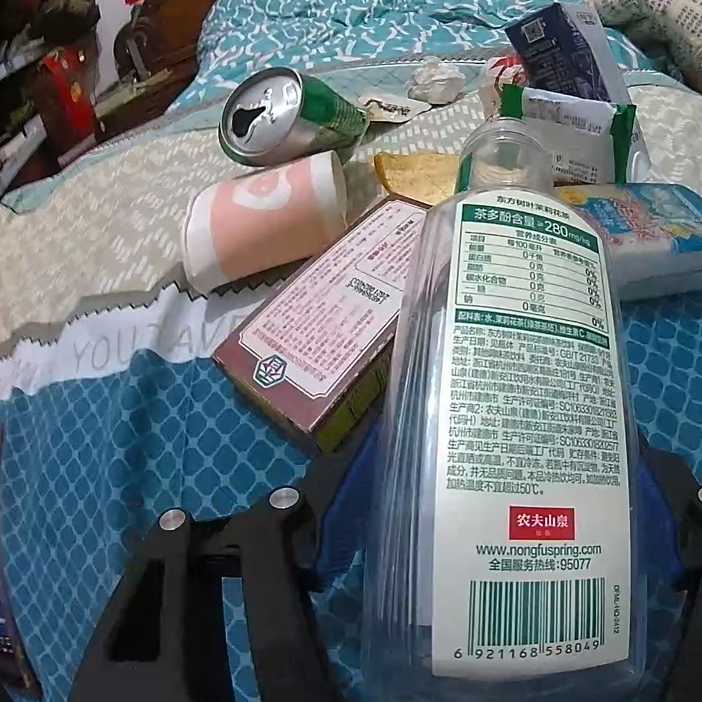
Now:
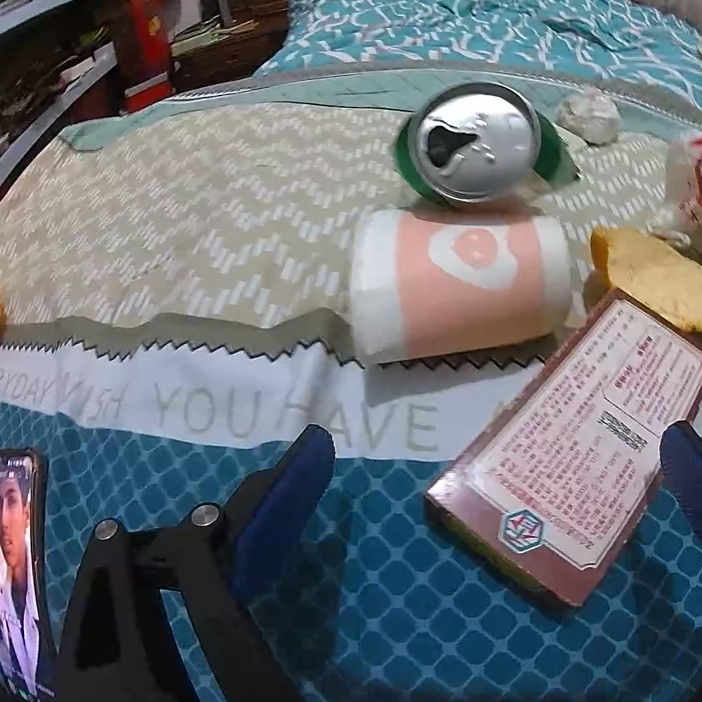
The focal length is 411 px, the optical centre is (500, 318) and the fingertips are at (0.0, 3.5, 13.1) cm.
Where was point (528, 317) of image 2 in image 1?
[309, 227]
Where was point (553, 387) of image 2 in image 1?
[314, 268]
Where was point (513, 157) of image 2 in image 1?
[287, 113]
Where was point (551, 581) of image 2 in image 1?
[288, 409]
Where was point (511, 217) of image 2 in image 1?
[296, 159]
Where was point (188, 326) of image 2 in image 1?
[96, 301]
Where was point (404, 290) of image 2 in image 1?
[214, 226]
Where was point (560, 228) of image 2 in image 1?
[332, 158]
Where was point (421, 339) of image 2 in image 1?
[231, 259]
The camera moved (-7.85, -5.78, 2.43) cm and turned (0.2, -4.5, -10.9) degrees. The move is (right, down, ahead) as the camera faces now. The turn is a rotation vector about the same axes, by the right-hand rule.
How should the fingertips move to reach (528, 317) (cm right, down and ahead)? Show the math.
Same point in image 1: (309, 227)
Lens distortion: too large to triangulate
Depth ≈ 15.9 cm
Right of the camera = (x - centre x) * depth / focal length = (528 - 500) * 15.9 / 411 = 1.1 cm
Down from the camera = (y - centre y) * depth / focal length = (317 - 318) * 15.9 / 411 = 0.0 cm
From the fingertips = (right, down, depth) - fingertips = (1.1, 0.0, 15.9) - (0.0, 3.5, 13.1) = (1.1, -3.5, 2.8) cm
Would closing now pinch that exact spot? no
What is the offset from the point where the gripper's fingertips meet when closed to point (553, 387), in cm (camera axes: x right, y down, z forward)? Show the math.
Same point in image 1: (314, 268)
Lens distortion: too large to triangulate
Depth ≈ 14.2 cm
Right of the camera = (x - centre x) * depth / focal length = (553 - 500) * 14.2 / 411 = 1.8 cm
Down from the camera = (y - centre y) * depth / focal length = (387 - 318) * 14.2 / 411 = 2.4 cm
From the fingertips = (right, down, depth) - fingertips = (1.8, 2.4, 14.2) - (0.0, 3.5, 13.1) = (1.8, -1.1, 1.1) cm
Would closing now pinch that exact spot? maybe
